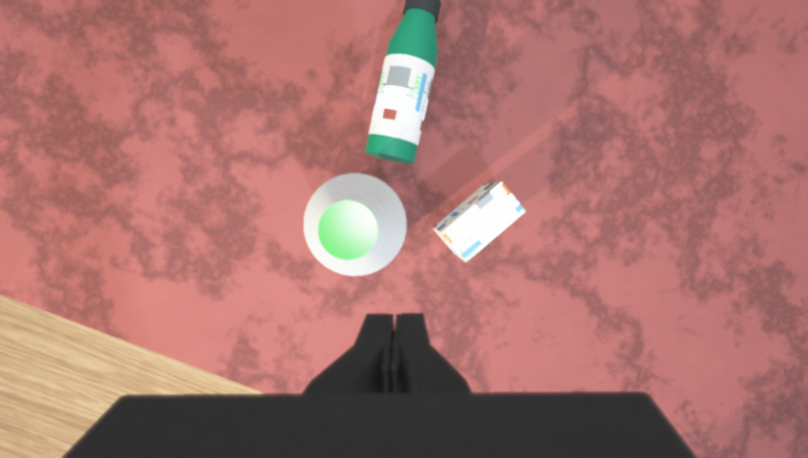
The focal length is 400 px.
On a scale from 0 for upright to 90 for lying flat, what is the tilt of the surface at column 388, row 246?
approx. 30 deg
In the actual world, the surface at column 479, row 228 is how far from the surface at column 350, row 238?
approx. 14.1cm
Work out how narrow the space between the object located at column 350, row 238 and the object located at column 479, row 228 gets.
approx. 3.1cm
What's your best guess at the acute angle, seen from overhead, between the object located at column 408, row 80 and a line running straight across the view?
approx. 77 deg
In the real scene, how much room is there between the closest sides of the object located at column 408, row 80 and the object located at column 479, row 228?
approx. 5.6cm
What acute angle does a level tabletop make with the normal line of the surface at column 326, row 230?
approx. 90 deg
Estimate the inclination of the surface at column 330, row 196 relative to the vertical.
approx. 30 deg
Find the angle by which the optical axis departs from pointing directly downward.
approx. 5 deg
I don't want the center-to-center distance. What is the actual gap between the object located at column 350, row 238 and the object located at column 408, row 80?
approx. 2.3cm
